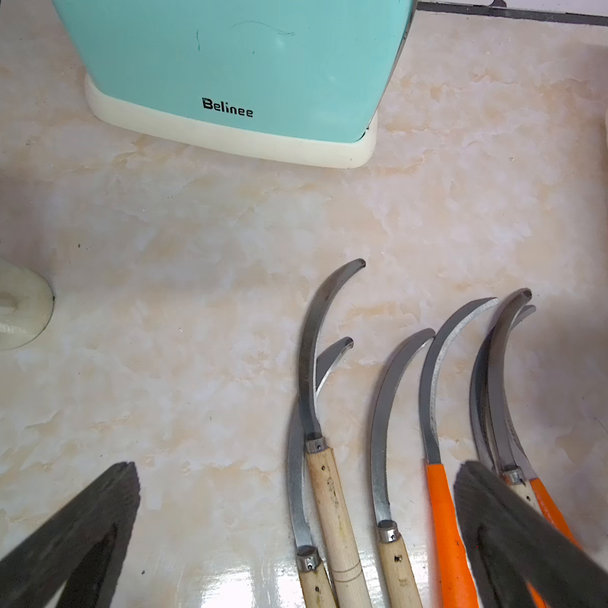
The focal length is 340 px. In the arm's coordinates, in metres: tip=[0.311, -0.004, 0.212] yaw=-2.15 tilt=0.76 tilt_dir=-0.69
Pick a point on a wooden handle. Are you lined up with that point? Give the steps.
Wooden handle: pixel (324, 476)
Spot straight below the gripper: (267, 426)
Error right in the image ~ 0.044 m
Error up in the image ~ -0.034 m
Image right, in the arm's axes = (cos(yaw), sin(yaw)) = (cos(-2.15), sin(-2.15)) = (-0.547, -0.837)
Image up, in the arm's axes = (-sin(yaw), cos(yaw)) = (0.837, -0.547)
Move = error right * image right + error up * image up = 0.044 * (-0.547, -0.837) + (-0.034) * (0.837, -0.547) = (-0.053, -0.018) m
Target = tip + move = (0.311, -0.004) + (-0.053, -0.018) = (0.258, -0.022) m
Length of the move = sqrt((-0.053)**2 + (-0.018)**2) = 0.056 m
Lined up (within 0.02 m)? 0.056 >= 0.02, so no
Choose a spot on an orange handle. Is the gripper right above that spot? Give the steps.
Orange handle: pixel (456, 564)
Spot straight below the gripper: (267, 426)
Error right in the image ~ 0.148 m
Error up in the image ~ -0.096 m
Image right, in the arm's axes = (cos(yaw), sin(yaw)) = (cos(-2.15), sin(-2.15)) = (-0.547, -0.837)
Image up, in the arm's axes = (-sin(yaw), cos(yaw)) = (0.837, -0.547)
Move = error right * image right + error up * image up = 0.148 * (-0.547, -0.837) + (-0.096) * (0.837, -0.547) = (-0.161, -0.071) m
Target = tip + move = (0.311, -0.004) + (-0.161, -0.071) = (0.150, -0.075) m
Length of the move = sqrt((-0.161)**2 + (-0.071)**2) = 0.176 m
Lined up (within 0.02 m)? 0.176 >= 0.02, so no
